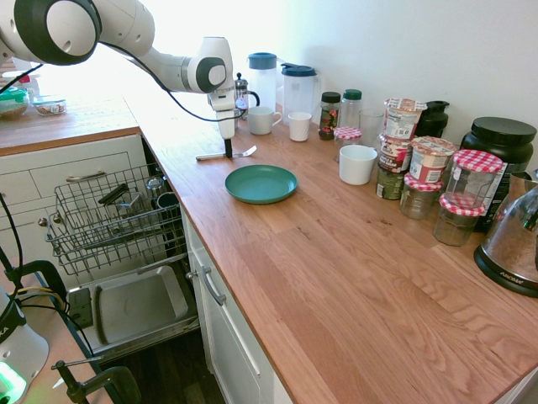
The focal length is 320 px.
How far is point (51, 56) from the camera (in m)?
0.451
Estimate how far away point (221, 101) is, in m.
0.879
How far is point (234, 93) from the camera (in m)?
0.908
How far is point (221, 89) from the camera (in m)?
0.894
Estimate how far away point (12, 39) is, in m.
0.447
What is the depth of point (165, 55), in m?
0.824
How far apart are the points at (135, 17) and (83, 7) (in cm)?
13.9
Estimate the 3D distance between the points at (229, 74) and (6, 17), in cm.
53.0
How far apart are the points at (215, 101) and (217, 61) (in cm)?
10.6
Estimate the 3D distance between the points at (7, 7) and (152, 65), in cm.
37.8
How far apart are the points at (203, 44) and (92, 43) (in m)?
0.389
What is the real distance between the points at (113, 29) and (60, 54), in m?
0.148
